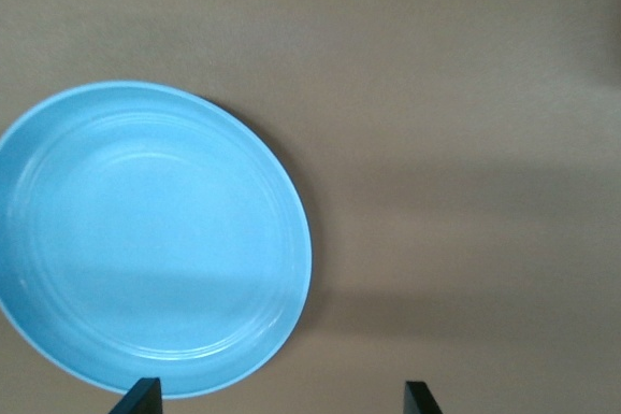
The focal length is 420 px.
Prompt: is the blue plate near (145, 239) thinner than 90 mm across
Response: No.

